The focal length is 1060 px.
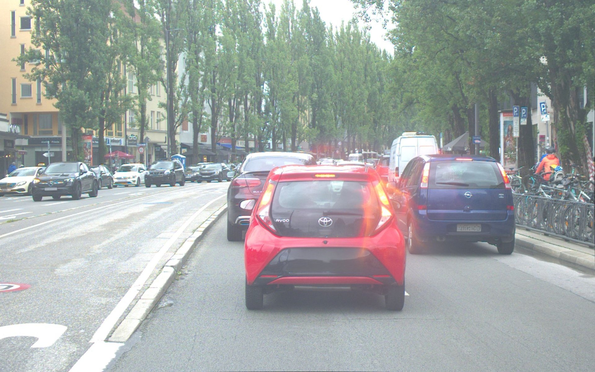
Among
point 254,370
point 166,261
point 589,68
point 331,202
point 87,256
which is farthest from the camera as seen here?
point 589,68

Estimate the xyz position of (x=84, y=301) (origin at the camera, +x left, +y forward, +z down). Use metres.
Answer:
(2.18, 10.96, 1.22)

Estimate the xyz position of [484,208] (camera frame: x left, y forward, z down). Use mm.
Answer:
(-2872, 16145, 390)

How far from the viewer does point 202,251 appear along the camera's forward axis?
17162 mm

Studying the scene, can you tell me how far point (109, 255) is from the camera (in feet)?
51.5

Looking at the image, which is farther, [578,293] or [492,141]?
[492,141]

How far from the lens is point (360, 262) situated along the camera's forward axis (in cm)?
1019

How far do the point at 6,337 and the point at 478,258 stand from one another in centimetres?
921

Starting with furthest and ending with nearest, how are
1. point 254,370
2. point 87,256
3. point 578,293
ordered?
1. point 87,256
2. point 578,293
3. point 254,370

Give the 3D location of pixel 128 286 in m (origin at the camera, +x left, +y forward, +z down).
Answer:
(1.91, 12.14, 1.18)

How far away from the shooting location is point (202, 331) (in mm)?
9622

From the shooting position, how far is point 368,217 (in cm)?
1038

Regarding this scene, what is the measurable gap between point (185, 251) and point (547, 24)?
21.7m

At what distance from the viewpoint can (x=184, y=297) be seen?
11830 mm

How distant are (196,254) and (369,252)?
19.8 feet

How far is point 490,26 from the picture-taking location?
36.9m

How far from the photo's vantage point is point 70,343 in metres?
8.80

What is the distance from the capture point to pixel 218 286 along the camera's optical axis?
13010mm

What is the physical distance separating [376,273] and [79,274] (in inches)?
189

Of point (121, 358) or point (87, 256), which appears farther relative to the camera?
point (87, 256)

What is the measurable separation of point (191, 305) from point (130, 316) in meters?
1.29

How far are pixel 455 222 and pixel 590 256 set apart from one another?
205cm

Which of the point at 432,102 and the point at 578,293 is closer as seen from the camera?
the point at 578,293
